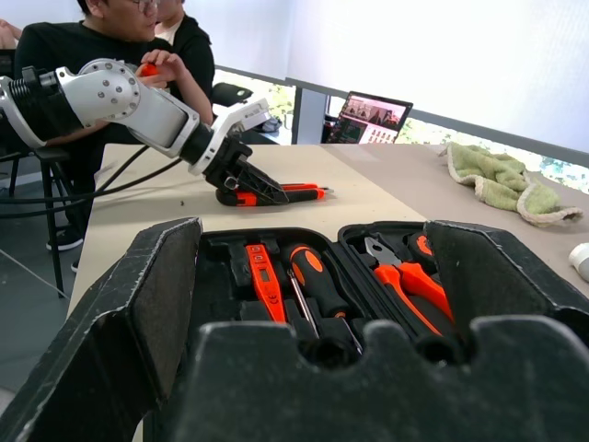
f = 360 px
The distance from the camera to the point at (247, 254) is 309 millimetres.
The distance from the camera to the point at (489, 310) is 72 millimetres.
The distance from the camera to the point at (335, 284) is 286 millimetres.
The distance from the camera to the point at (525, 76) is 777 millimetres.
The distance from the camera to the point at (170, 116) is 363 millimetres.
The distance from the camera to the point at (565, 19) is 708 millimetres.
